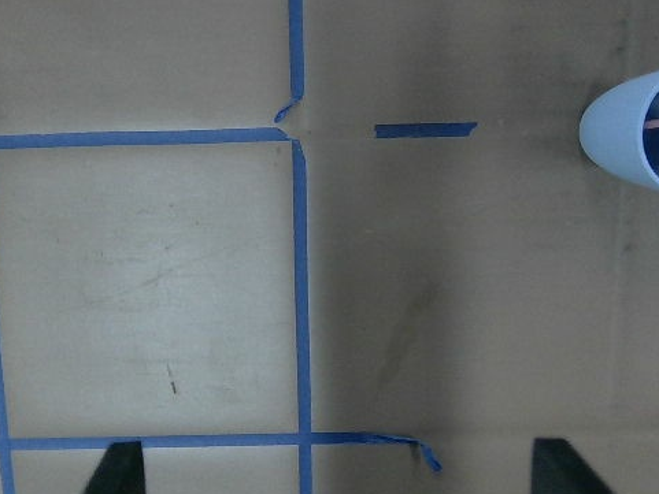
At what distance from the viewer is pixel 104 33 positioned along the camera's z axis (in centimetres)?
43.8

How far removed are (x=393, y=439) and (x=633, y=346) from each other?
197 mm

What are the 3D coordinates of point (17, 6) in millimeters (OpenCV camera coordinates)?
(-222, -172, 432)

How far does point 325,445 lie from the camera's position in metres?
0.509

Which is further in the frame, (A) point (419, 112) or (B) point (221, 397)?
(B) point (221, 397)

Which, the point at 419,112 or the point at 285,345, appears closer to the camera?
the point at 419,112

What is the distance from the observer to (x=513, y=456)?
1.697ft

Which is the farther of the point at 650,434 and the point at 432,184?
the point at 650,434

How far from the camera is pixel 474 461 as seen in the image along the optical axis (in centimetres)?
51.7

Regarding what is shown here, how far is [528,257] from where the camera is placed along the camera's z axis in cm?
48.5

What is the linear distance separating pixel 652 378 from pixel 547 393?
8.2cm

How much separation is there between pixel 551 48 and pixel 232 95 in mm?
231

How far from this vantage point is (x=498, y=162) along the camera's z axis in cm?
46.9

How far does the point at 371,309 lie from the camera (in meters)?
0.488

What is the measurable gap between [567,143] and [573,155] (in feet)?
0.033

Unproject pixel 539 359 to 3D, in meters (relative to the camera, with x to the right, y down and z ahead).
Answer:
(0.161, 0.086, 0.502)

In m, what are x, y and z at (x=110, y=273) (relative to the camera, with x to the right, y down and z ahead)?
(-0.166, 0.020, 0.474)

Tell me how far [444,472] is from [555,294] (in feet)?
0.545

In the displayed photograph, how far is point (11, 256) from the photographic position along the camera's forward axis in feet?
1.535

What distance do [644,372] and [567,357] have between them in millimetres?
61

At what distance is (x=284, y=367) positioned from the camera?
49.5cm
